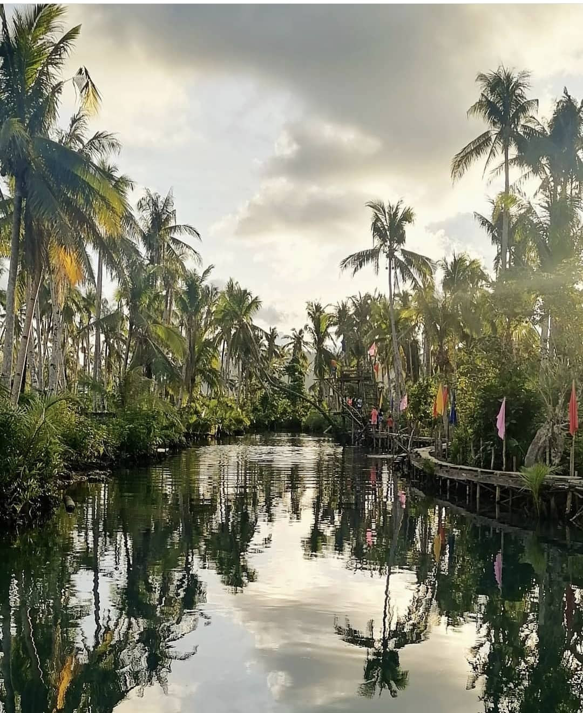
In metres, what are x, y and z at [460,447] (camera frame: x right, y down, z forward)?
(5.66, 3.05, 24.20)

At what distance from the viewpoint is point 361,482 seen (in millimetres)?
25875

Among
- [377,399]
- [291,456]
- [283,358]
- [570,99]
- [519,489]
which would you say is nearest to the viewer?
[519,489]

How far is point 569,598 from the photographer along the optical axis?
36.9 feet

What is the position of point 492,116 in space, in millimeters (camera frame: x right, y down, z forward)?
(8705, -10416, 31328)

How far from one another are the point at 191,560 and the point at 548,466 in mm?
9995

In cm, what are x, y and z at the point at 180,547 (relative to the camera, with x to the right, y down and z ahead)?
(-216, 372, 1408)

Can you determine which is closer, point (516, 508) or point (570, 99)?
point (516, 508)

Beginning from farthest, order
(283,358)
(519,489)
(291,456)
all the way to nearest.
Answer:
(283,358) > (291,456) > (519,489)

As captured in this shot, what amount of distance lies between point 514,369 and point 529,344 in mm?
1854

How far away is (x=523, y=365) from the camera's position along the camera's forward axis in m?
22.3

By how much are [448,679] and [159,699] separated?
317cm

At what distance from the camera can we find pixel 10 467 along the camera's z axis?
15.0m

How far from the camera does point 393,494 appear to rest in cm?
2288

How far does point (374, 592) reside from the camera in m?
11.2

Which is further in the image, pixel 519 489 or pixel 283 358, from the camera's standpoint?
pixel 283 358

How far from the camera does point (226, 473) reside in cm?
2733

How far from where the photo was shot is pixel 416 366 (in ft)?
195

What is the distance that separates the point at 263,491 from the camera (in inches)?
892

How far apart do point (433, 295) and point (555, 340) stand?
19591mm

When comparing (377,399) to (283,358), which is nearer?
(377,399)

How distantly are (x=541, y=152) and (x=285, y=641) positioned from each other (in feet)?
89.0

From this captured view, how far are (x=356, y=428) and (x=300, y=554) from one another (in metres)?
36.4
